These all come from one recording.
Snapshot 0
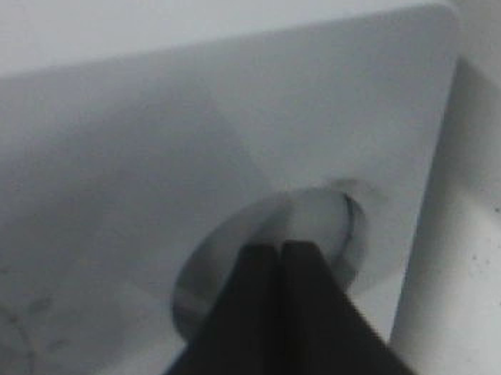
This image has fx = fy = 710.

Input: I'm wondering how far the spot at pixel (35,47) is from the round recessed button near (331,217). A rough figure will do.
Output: roughly 2 in
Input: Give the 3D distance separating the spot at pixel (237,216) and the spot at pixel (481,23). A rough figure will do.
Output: approx 2 in
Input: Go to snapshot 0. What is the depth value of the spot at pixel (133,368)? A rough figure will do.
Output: The camera is 5 in from the spot at pixel (133,368).
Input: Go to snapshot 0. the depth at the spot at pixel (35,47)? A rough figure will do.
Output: Somewhere near 3 in.
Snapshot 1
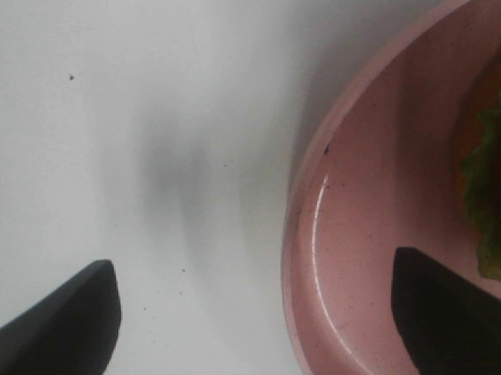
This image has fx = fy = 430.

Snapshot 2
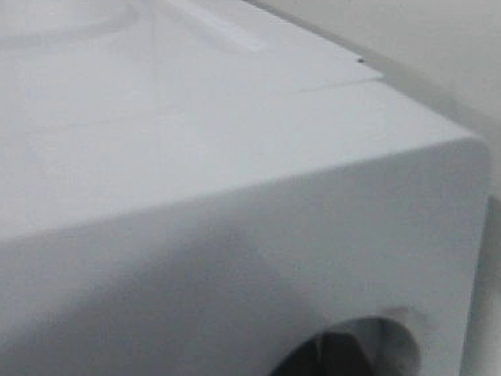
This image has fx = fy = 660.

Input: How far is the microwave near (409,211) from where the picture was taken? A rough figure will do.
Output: The camera is 4 in from the microwave near (409,211).
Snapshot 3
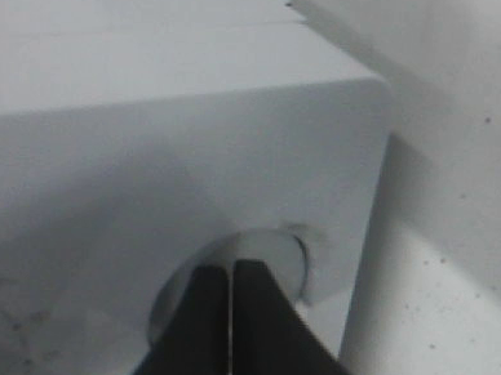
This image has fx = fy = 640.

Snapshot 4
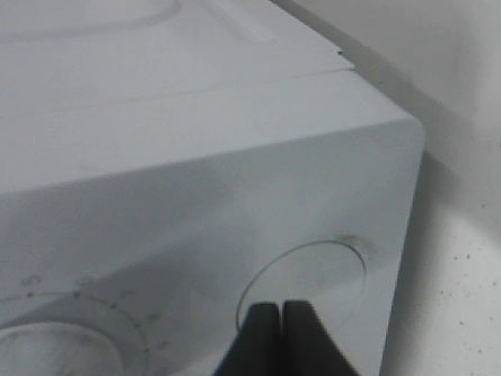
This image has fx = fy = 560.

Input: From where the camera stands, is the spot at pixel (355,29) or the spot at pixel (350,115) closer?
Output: Pretty sure it's the spot at pixel (350,115).
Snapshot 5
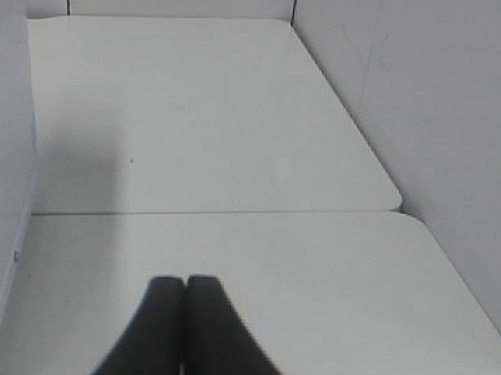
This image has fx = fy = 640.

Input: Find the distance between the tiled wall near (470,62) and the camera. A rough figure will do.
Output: It's 20 in away.
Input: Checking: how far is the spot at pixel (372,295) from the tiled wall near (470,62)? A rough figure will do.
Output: Somewhere around 8 in.
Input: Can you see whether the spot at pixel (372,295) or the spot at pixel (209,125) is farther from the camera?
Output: That would be the spot at pixel (209,125).
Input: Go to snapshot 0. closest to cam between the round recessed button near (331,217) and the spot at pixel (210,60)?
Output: The spot at pixel (210,60) is the nearer one.
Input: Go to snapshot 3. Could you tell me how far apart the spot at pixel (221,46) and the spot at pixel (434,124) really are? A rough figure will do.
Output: Approximately 2 in.
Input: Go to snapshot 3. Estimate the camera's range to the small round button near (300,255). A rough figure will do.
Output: Around 5 in.
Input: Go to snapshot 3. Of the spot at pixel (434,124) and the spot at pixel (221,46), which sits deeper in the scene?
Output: That would be the spot at pixel (434,124).
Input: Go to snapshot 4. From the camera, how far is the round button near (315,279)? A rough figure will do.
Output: The depth is 5 in.
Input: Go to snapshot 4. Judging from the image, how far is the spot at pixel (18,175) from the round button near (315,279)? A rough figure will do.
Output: Best guess: 3 in.
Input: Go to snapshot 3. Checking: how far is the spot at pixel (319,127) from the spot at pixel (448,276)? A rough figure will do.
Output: I get 2 in.
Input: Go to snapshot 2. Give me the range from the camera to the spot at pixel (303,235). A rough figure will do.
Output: Estimated at 4 in.
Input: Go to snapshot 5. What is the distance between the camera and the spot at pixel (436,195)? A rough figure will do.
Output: 22 in or so.
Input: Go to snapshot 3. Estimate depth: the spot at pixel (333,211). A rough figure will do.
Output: Around 5 in.
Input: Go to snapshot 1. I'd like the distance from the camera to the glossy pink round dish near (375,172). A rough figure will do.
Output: The depth is 7 in.
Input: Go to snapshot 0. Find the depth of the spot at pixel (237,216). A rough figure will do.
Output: Approximately 4 in.
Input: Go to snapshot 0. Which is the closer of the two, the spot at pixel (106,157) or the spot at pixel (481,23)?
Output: The spot at pixel (106,157), by the look of it.
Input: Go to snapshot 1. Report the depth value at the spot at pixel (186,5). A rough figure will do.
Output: Depth: 6 in.
